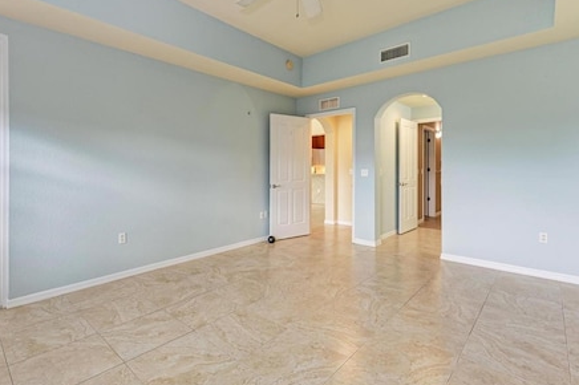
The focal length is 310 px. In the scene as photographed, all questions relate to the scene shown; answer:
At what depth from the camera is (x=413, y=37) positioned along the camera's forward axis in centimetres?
394

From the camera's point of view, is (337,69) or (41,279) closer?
(41,279)

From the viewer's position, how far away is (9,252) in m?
2.65

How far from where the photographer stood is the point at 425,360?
2224 millimetres

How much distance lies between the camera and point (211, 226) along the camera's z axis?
4.48 m

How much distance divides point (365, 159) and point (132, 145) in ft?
11.3

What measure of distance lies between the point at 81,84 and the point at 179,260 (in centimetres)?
239

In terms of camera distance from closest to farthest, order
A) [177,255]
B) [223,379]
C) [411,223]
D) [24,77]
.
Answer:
[223,379], [24,77], [177,255], [411,223]

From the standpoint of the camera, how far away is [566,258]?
374 centimetres

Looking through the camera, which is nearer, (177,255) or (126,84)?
(126,84)

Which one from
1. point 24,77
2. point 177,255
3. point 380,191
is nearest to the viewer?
point 24,77

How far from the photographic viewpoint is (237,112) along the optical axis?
15.5ft

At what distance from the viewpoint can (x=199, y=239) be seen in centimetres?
433

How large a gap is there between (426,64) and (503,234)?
7.45 ft

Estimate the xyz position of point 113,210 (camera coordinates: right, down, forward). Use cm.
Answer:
(-199, 19, 337)

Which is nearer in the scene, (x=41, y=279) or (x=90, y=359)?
(x=90, y=359)

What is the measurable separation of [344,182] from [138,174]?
15.1 feet

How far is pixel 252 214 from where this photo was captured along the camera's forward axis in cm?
513

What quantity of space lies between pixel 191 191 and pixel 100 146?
1305 mm

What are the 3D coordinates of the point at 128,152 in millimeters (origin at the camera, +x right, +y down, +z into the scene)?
(-1885, -479, 3446)

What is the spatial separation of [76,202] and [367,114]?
4123mm

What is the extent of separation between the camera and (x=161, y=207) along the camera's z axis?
3.83 metres

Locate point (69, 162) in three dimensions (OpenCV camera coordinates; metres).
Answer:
(-2.25, -0.31, 2.98)
